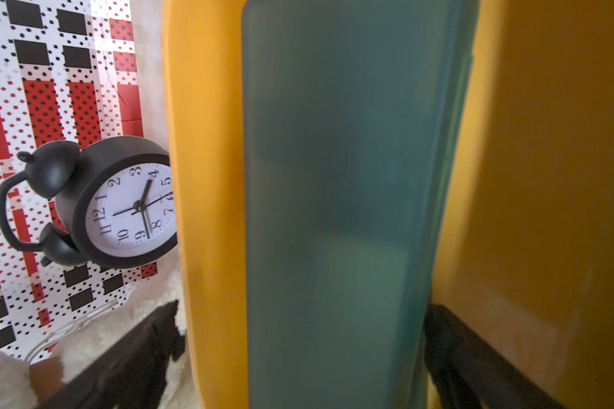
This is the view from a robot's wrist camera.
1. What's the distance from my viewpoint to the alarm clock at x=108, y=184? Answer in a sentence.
The depth is 17.7 cm.
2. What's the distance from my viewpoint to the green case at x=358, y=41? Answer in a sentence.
The depth is 6.8 cm.
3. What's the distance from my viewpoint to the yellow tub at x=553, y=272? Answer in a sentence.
The depth is 9.1 cm.
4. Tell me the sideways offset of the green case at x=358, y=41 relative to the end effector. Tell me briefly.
Probably 1.5 cm right.
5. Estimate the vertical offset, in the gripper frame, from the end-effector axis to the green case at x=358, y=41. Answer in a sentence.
Shift 8.5 cm up.
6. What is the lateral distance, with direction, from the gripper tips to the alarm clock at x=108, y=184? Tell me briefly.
Just about 12.7 cm left.
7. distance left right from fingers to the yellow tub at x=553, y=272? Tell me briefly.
Around 8.7 cm right.
